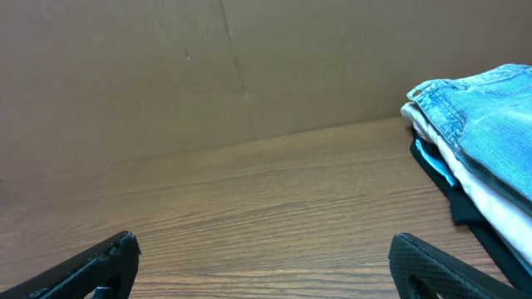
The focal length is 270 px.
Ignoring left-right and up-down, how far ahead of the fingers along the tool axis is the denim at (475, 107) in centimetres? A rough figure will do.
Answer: 27
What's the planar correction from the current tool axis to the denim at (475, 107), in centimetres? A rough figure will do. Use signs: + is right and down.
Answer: (28, 3)
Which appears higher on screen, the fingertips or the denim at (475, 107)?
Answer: the denim at (475, 107)
